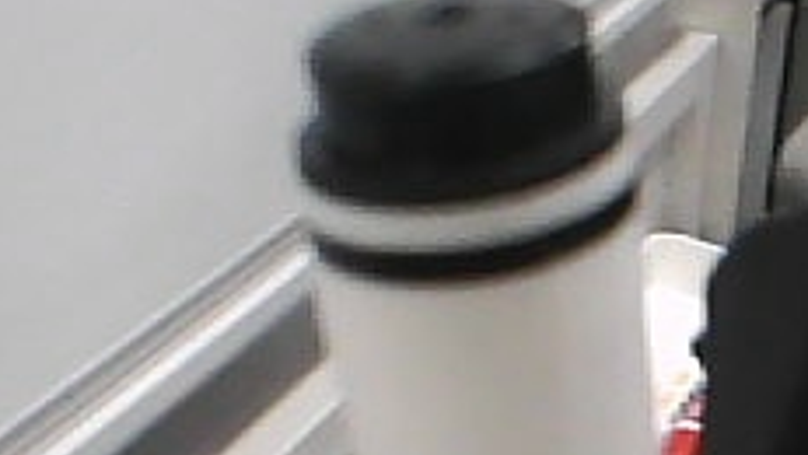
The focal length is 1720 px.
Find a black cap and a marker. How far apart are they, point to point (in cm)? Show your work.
Black cap: at (452, 92), depth ~ 7.3 cm
Marker: at (477, 232), depth ~ 7.6 cm
Difference across the image ~ 0.6 cm
Depth difference = 7.6 - 7.3 = 0.3 cm
Straight-line distance = sqrt(difference across the image**2 + depth difference**2) = sqrt(0.6**2 + 0.3**2) = 0.7 cm
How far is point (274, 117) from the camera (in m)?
0.373
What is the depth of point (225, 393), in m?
0.388
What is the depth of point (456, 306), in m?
0.078
